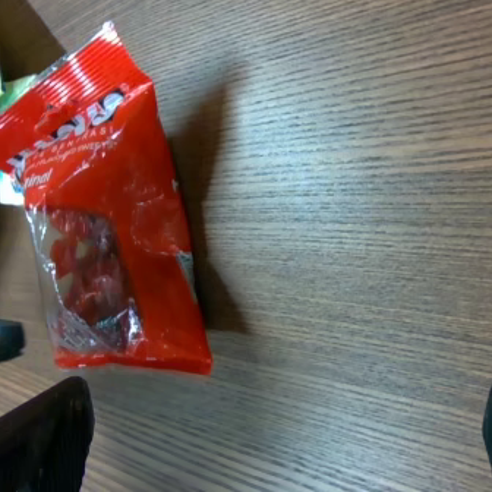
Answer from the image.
Q: How far left or right should I steer the arm to line up with the packet at (76, 139)?
A: Left by 9.3 cm.
Q: Project the fingertip-to-packet at (76, 139) vector onto the approach axis: how long is it?
A: 13.2 cm.
